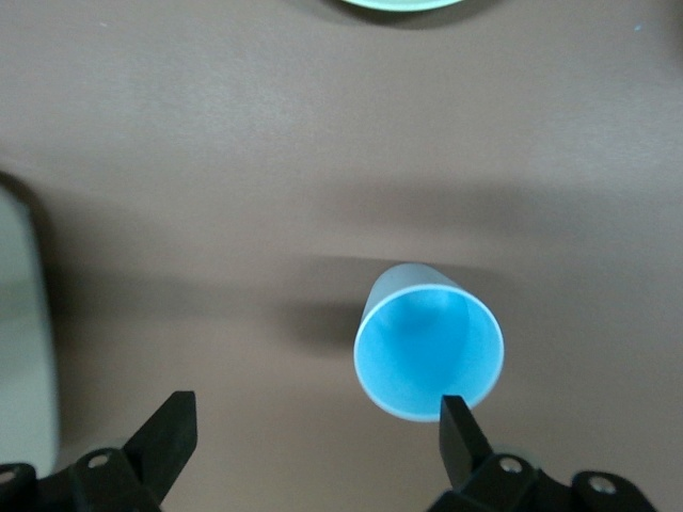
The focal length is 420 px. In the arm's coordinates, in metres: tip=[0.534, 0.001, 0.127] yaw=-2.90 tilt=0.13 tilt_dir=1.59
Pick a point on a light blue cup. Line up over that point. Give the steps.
Light blue cup: at (428, 338)
Going straight down, the gripper lands at: (335, 307)
Offset right in the image ≈ 0.064 m
Offset up in the image ≈ -0.020 m
Image right, in the arm's axes = (cos(yaw), sin(yaw)) = (cos(-2.90), sin(-2.90)) = (-0.971, -0.239)
Image up, in the arm's axes = (-sin(yaw), cos(yaw)) = (0.239, -0.971)
Move = offset right * image right + offset up * image up = 0.064 * (-0.971, -0.239) + (-0.020) * (0.239, -0.971) = (-0.067, 0.004) m
New position = tip + move = (0.534, 0.001) + (-0.067, 0.004) = (0.467, 0.005) m
Length of the move = sqrt((-0.067)^2 + 0.004^2) = 0.067 m
Lined up before the move (within 0.02 m)? 0.067 >= 0.02, so no
